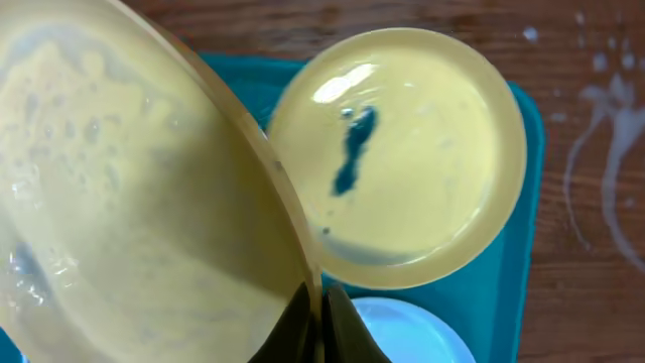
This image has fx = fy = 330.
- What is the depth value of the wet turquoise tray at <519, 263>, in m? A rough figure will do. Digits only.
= 0.27
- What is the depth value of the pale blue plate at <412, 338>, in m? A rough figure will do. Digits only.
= 0.27
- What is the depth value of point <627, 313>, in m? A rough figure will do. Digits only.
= 0.29
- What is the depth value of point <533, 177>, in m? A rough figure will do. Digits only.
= 0.26
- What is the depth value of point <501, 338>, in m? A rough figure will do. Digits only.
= 0.28
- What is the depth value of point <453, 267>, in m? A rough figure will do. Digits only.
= 0.25
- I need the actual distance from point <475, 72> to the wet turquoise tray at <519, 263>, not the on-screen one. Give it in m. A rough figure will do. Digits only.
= 0.16
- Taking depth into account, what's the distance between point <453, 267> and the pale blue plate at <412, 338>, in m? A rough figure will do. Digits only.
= 0.07
